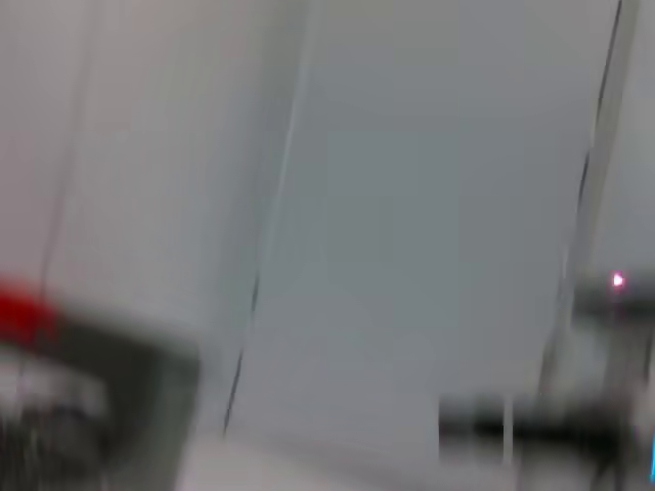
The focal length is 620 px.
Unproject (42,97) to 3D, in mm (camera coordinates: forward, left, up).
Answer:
(492, 217, 119)

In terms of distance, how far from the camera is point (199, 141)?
69.5 centimetres

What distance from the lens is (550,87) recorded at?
0.808m

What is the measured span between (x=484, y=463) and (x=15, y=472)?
59.9 centimetres

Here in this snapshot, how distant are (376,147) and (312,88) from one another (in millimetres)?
129

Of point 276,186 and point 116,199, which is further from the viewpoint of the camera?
point 276,186

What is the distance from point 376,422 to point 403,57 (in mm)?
497

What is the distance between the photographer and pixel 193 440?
820 millimetres

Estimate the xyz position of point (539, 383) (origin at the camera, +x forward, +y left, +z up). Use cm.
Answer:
(78.8, -27.4, -16.8)

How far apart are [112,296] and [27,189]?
5.92 inches

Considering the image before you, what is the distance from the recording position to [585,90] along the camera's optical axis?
0.799 meters

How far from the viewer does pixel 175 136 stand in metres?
0.656

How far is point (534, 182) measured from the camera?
805 mm

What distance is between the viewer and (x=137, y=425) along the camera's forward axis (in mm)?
325

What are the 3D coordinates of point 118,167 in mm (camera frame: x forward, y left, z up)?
(584, 189, 77)

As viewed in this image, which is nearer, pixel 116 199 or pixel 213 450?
pixel 116 199

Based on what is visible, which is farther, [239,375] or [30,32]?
[239,375]

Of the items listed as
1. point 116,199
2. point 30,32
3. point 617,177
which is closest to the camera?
point 30,32

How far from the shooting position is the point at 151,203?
0.640 m

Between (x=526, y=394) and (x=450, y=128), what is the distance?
0.358 metres

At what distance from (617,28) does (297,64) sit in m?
0.420

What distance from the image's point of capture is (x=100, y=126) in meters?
0.554

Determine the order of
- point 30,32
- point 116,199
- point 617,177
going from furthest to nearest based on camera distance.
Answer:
1. point 617,177
2. point 116,199
3. point 30,32
